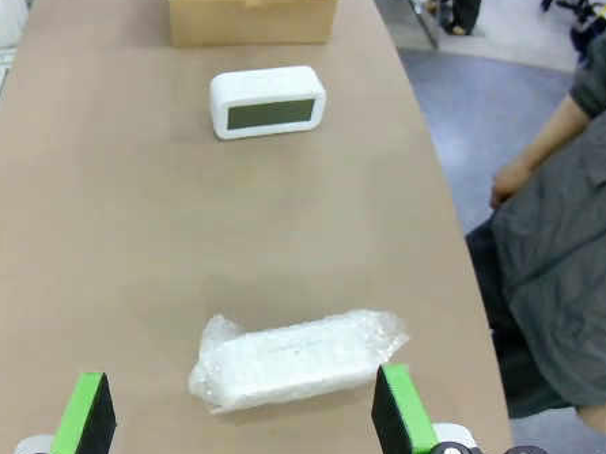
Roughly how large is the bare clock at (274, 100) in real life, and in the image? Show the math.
Physical size: about 14.0 cm
Edge pixels: (210, 108), (325, 95)
Apparent size = sqrt((325 - 210)^2 + (108 - 95)^2) = 116 px
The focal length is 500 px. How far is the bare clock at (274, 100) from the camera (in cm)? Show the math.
Distance from the camera = focal length * physical size / apparent size = 500 * 14.0 / 116 = 60.3 cm
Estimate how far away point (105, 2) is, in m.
0.747
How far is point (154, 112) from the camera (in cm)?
63.1
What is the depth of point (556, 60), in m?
2.251
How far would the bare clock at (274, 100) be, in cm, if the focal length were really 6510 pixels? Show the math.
Distance from the camera = focal length * physical size / apparent size = 6510 * 14.0 / 116 = 785.7 cm
